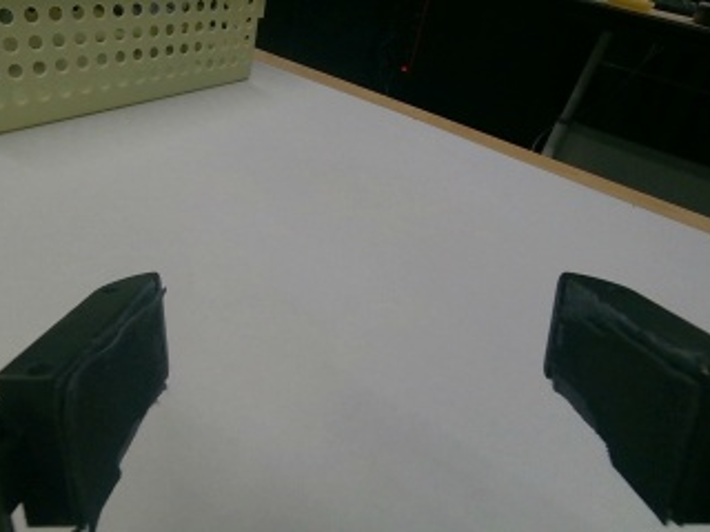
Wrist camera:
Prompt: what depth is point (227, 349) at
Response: The depth is 0.193 metres.

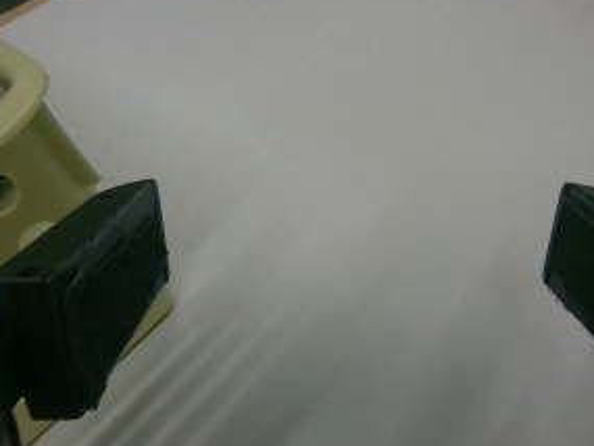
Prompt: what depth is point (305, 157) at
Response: The depth is 0.183 metres.

